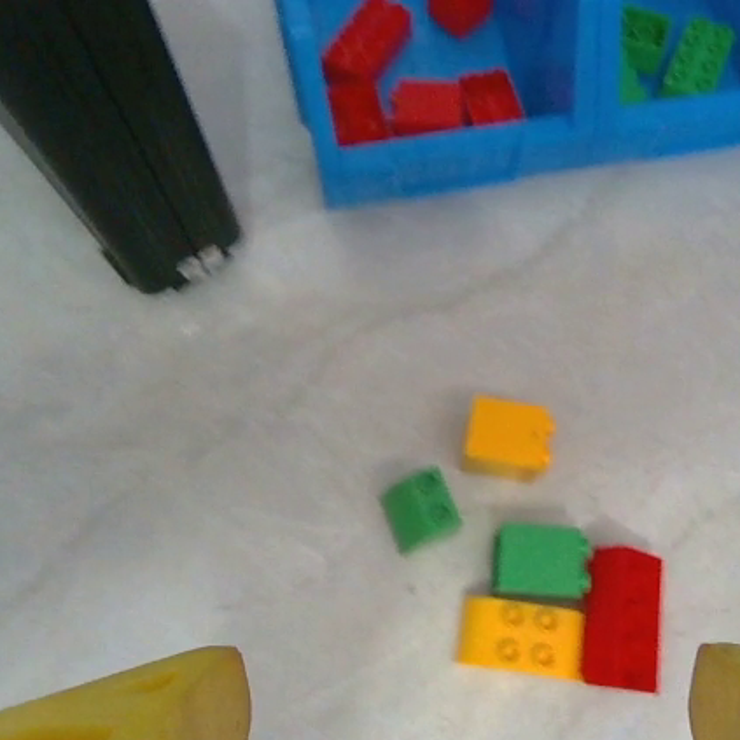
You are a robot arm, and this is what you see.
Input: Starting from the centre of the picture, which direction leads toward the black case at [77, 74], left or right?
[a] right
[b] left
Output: b
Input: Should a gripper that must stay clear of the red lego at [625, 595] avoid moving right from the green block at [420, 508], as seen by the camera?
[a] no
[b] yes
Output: b
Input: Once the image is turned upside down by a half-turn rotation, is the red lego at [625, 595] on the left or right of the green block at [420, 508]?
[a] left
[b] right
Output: a
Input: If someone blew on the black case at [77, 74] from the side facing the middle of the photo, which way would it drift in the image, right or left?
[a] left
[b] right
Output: a
